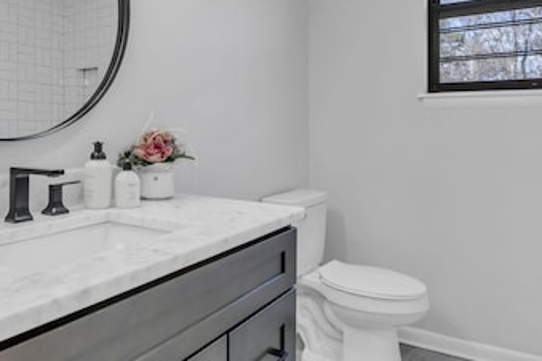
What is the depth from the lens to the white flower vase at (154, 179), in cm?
152.1
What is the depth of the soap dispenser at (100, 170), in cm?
134.4
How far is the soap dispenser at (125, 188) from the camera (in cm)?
135.9
